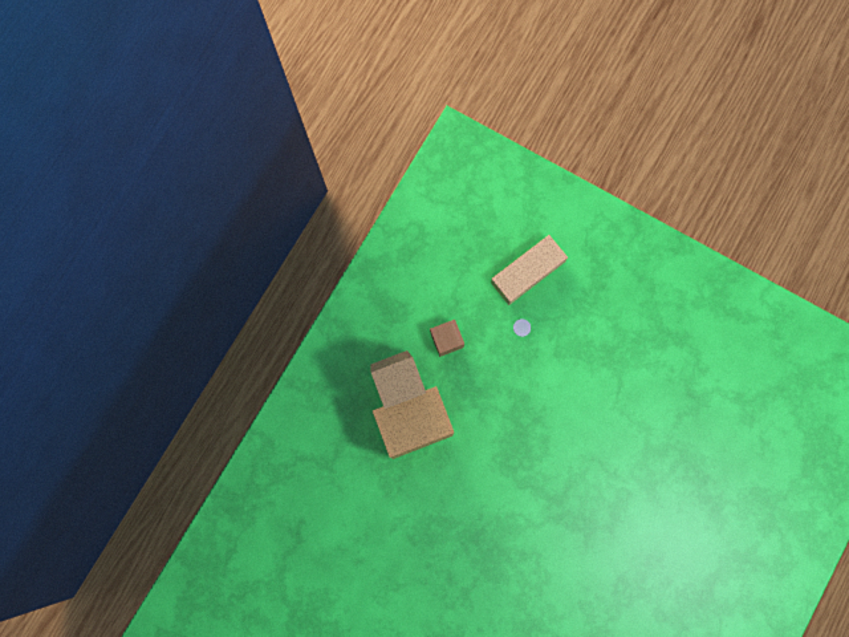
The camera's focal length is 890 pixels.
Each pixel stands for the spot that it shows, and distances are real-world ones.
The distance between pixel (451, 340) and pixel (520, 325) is 0.106 metres.
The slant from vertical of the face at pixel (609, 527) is 90 deg.
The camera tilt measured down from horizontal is 80 deg.
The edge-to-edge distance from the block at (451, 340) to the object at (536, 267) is 0.076 metres.
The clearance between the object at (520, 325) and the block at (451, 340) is 0.074 metres.
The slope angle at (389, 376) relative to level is 12 deg.
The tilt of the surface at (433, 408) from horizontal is 0 deg.
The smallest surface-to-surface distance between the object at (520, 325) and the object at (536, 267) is 0.024 metres.
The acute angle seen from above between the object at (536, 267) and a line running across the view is 38 deg.
